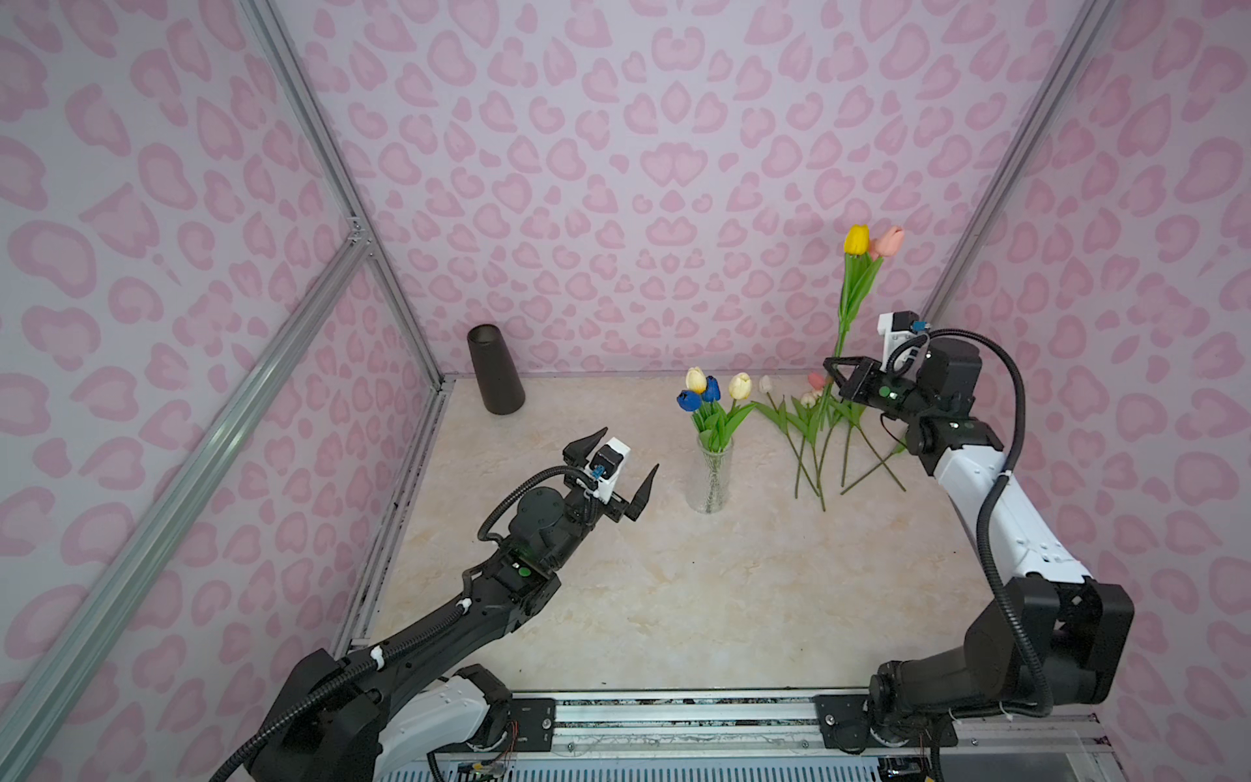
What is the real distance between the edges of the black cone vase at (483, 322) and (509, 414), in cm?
22.2
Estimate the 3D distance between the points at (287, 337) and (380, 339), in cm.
30.3
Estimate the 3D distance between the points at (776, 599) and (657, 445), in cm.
40.2
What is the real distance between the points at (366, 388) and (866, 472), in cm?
104.9
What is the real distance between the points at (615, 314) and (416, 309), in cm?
44.9
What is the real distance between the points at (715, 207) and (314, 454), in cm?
85.6
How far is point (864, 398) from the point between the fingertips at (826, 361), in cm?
10.5
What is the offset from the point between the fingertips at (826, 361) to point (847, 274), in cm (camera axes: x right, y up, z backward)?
1.7, 13.2, 4.3
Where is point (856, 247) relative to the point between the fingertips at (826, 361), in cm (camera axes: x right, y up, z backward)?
2.3, 16.7, 6.2
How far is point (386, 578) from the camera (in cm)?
91.7
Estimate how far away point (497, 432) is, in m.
1.129
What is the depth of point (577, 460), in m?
0.682
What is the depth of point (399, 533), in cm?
97.7
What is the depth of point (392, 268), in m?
1.009
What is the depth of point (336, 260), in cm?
86.7
